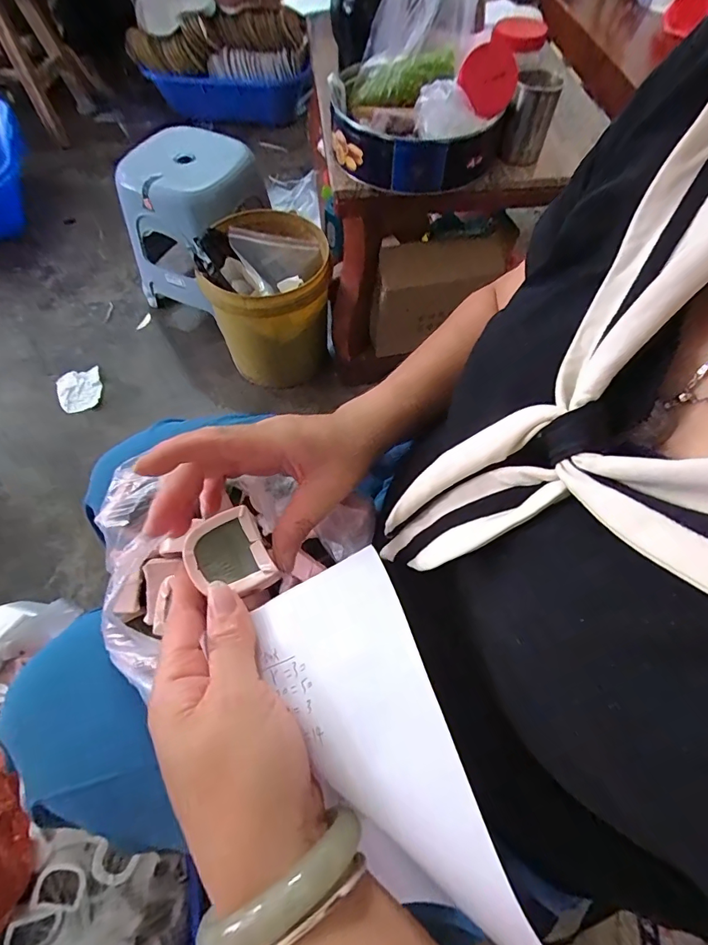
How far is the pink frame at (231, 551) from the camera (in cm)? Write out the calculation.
Endpoints: (207, 519), (245, 596)
Real span ≈ 4.7 cm
Span in pixels = √((245 - 207)² + (596 - 519)²) = 86 px
Focal length ≈ 450 px
Depth = focal length · real span / span in pixels = 450 · 4.7 / 86 = 24.6 cm
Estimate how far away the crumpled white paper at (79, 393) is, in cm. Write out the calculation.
Endpoints: (57, 396), (103, 386)
Real span ≈ 11.5 cm
Span in pixels = √((103 - 57)² + (396 - 386)²) = 47 px
Depth = focal length · real span / span in pixels = 450 · 11.5 / 47 = 110.1 cm
